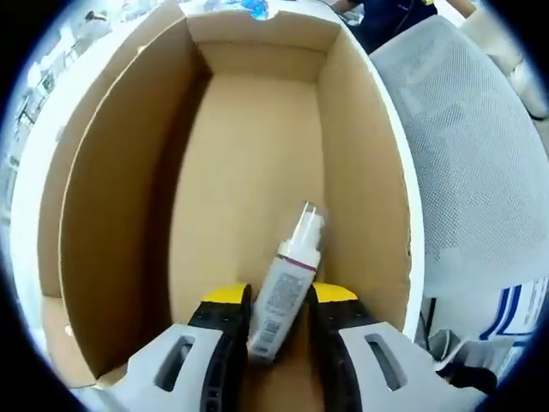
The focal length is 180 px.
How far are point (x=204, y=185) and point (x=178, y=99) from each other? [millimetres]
94 mm

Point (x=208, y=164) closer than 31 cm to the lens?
Yes

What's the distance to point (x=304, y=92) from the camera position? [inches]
7.0 in

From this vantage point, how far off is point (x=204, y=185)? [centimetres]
13.5 cm

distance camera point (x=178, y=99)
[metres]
0.134 m

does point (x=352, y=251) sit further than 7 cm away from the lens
Yes

